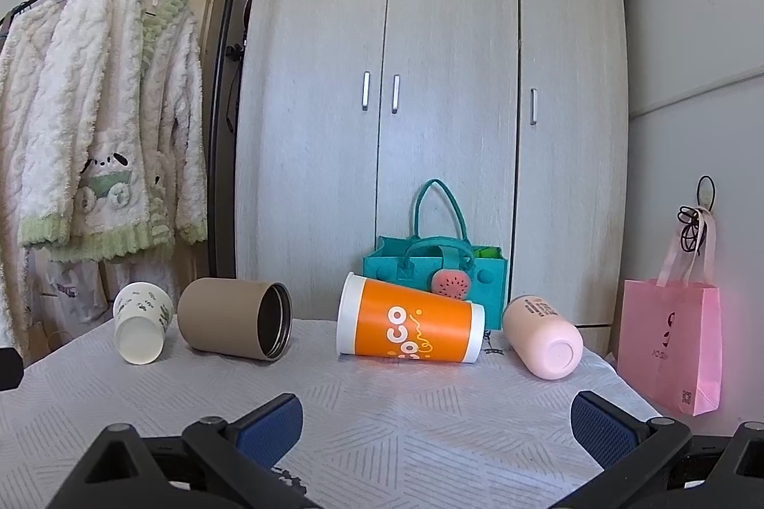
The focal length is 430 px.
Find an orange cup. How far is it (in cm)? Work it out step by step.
Position in the image: (383, 318)
Edges: (338, 312), (484, 326)
Apparent span = √((484 - 338)² + (326 - 312)²) = 147 px
Physical span ≈ 13.6 cm
Distance from the camera = focal length × physical span / apparent span = 430 × 13.6 / 147 = 39.8 cm
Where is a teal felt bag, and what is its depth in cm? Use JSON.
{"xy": [409, 262], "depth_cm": 83.8}
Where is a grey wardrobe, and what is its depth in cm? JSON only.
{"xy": [415, 45], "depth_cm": 92.2}
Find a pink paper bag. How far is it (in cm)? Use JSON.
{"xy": [669, 352], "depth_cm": 81.9}
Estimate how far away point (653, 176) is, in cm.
101.7
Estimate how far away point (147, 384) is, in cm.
30.8
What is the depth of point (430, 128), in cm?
98.0
